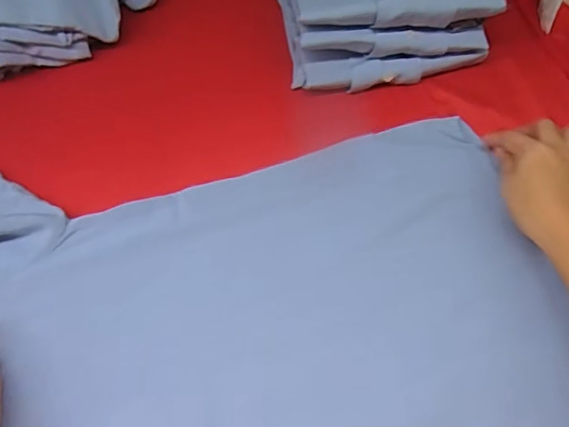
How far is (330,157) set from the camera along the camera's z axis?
1.656 feet

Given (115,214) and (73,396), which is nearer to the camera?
(73,396)

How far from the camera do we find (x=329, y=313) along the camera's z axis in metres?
0.45

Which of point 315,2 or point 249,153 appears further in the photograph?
point 249,153

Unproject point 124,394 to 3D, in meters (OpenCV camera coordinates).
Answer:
(-0.126, 0.143, 0.413)

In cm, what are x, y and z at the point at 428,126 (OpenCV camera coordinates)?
(15.2, -9.2, 51.9)

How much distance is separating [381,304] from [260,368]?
119mm

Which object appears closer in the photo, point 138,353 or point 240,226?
point 138,353

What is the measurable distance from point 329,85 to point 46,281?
33.6 cm

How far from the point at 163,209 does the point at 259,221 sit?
94mm

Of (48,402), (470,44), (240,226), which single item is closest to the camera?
(48,402)

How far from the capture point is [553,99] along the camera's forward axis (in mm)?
542

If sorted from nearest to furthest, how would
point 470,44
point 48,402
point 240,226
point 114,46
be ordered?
point 48,402 → point 240,226 → point 470,44 → point 114,46

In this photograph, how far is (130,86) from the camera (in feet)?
1.96

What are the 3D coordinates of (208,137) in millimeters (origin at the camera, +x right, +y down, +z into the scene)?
(-89, -91, 601)

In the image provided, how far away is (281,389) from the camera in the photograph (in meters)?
0.42

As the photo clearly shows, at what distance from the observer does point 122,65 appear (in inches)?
23.75

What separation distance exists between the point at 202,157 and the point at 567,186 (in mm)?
386

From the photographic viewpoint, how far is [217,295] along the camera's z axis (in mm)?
447

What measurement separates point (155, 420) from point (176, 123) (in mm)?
328

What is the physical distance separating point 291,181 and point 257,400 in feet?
0.66

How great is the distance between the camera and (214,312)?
442mm

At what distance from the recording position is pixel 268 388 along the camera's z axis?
417mm
